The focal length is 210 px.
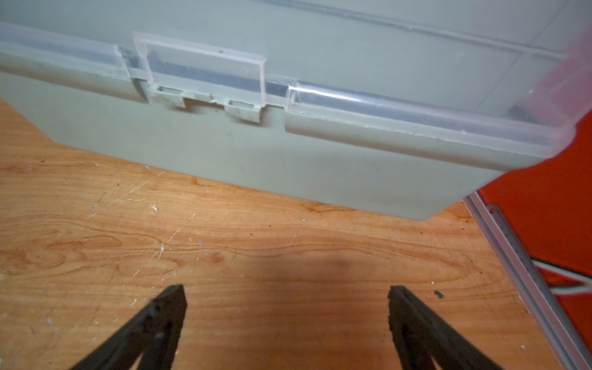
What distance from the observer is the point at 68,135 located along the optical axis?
19.9cm

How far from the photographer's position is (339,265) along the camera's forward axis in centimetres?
17.9

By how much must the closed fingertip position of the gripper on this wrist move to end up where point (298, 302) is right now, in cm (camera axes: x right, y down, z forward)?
(0.6, 3.7, 6.4)

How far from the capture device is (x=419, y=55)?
4.59 inches

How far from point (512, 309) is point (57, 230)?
0.386 metres

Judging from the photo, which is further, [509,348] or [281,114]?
[509,348]

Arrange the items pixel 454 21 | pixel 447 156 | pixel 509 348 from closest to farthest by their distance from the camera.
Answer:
pixel 454 21 → pixel 447 156 → pixel 509 348

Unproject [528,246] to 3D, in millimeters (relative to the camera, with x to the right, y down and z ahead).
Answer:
(287, 74, 249)

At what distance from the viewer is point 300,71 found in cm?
13.2

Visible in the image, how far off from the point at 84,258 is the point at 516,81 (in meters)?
0.314

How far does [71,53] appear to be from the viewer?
4.74 inches

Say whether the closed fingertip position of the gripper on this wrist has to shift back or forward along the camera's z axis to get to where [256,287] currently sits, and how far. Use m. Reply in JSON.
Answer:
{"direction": "forward", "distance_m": 0.067}

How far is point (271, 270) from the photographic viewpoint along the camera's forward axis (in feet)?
0.561

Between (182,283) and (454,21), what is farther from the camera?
(182,283)

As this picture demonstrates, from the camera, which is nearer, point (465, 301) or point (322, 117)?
point (322, 117)

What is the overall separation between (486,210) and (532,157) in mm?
180

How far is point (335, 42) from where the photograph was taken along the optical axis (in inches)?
4.68

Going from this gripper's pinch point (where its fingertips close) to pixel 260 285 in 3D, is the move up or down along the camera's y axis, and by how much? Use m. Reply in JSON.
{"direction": "down", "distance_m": 0.027}

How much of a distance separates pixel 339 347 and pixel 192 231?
144mm

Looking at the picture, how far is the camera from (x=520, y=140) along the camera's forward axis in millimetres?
114

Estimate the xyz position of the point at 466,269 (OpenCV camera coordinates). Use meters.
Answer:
(0.163, 0.076, 0.190)

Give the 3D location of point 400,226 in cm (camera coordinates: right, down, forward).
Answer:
(11.2, 4.3, 21.0)

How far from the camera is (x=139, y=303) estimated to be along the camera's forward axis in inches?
5.83

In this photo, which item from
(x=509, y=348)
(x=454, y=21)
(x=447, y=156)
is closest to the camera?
(x=454, y=21)

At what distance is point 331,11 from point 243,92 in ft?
0.202

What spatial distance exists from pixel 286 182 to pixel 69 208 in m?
0.195

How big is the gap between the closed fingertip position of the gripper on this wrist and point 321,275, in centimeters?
8.5
